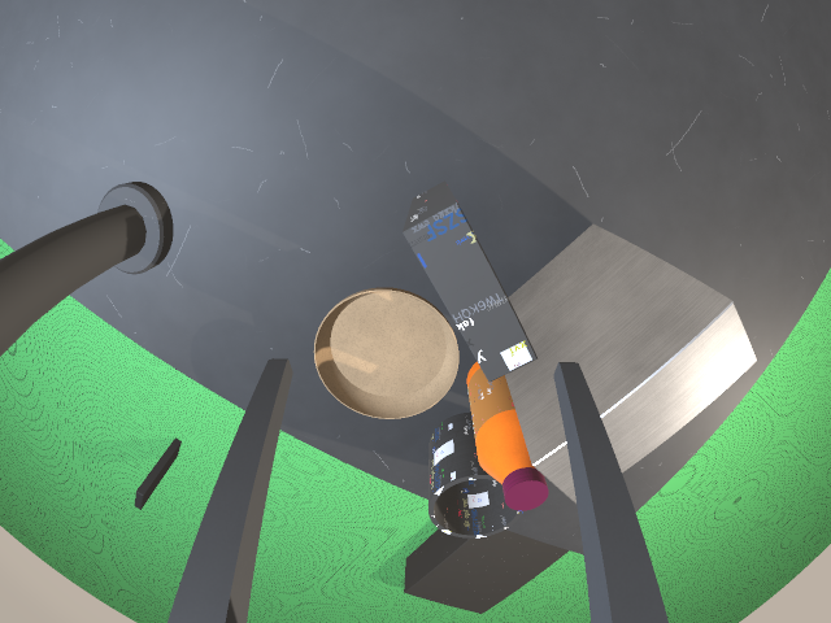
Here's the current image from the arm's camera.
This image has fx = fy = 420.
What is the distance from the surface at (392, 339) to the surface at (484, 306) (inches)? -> 7.3
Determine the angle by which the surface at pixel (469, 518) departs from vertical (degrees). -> 0
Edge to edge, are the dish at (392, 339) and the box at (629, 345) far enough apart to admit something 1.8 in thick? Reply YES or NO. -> NO
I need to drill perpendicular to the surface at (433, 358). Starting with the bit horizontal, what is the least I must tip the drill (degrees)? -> 90
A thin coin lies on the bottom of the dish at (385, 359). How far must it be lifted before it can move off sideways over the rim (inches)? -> 0.9
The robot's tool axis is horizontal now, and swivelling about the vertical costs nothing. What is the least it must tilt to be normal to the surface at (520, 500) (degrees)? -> 90
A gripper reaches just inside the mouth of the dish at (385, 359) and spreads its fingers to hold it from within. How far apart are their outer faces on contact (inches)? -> 4.9
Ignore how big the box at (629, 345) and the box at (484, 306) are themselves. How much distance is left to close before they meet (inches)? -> 0.8
